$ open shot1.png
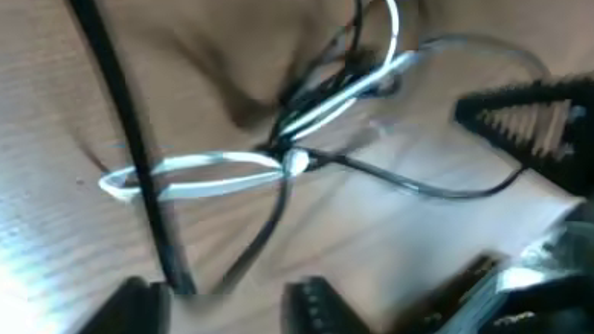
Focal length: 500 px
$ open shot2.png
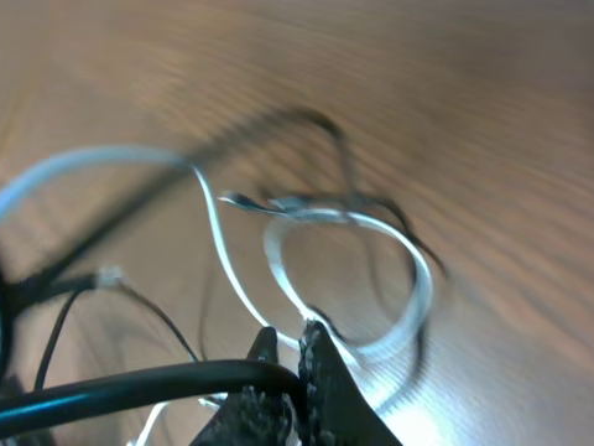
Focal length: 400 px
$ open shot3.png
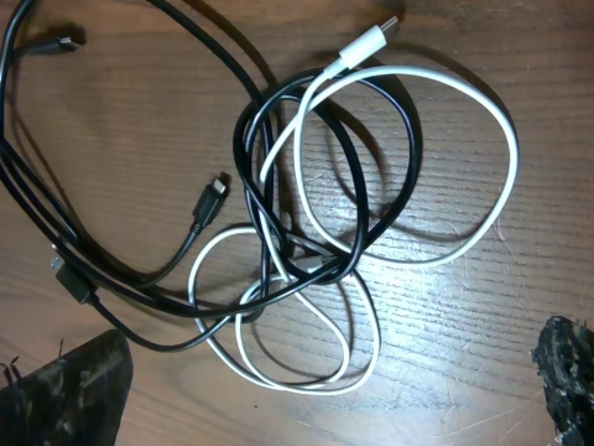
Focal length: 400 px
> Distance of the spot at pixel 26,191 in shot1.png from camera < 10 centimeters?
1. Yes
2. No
2
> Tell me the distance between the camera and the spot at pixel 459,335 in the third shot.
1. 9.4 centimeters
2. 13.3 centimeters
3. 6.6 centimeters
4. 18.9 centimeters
4
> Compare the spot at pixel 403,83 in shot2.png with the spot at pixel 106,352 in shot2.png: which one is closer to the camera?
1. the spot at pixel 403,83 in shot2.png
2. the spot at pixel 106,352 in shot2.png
1
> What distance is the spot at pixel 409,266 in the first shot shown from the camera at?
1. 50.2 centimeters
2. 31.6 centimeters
1
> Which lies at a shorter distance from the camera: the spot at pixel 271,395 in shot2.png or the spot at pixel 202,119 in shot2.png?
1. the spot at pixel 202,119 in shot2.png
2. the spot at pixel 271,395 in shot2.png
2
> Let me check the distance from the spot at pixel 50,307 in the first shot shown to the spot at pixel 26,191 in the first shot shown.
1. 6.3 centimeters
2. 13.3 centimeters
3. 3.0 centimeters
1
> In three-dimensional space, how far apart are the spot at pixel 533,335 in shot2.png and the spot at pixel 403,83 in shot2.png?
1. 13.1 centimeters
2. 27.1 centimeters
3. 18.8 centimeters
3
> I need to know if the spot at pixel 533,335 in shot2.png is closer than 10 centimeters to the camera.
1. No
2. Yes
1
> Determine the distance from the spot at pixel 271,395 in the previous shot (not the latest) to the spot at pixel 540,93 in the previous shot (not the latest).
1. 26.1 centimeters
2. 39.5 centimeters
1
